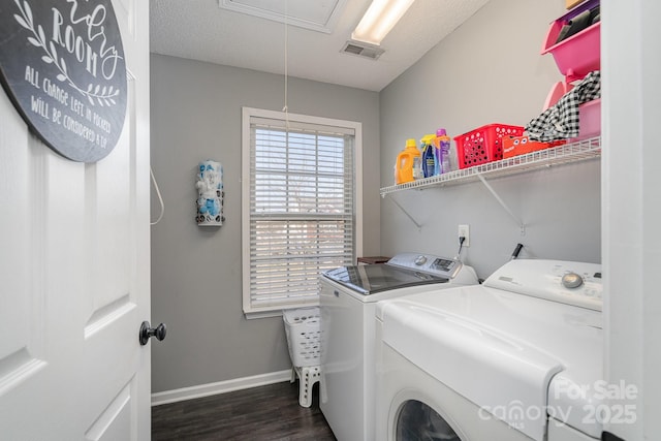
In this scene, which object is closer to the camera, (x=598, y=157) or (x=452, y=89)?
(x=598, y=157)

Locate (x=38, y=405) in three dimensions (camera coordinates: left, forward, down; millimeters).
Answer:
(493, 466, 312)

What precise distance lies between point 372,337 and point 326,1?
5.92ft

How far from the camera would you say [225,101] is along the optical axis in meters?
2.21

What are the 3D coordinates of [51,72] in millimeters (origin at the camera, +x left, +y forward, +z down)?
(499, 492, -264)

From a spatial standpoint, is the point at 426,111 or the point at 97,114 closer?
the point at 97,114

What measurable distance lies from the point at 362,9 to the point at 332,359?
2059 millimetres

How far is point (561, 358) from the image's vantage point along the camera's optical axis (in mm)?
620

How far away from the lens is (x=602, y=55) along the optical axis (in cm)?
41

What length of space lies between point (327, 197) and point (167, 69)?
1.58 meters

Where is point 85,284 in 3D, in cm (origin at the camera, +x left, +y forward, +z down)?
(54, 61, 14)

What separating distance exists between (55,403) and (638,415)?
93 centimetres

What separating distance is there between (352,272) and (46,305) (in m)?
1.36

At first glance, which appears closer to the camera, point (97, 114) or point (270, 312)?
point (97, 114)

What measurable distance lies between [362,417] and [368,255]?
58.5 inches

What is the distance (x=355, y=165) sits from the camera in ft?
8.50

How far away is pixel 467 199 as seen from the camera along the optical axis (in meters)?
1.70

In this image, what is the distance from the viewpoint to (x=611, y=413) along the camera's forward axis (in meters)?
0.41

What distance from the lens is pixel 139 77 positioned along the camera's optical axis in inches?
34.6

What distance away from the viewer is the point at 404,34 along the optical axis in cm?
184

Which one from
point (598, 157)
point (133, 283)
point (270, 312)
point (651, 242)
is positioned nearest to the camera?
point (651, 242)

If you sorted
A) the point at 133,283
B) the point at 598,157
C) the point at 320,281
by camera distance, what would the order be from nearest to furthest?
the point at 133,283, the point at 598,157, the point at 320,281

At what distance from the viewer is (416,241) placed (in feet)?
7.01
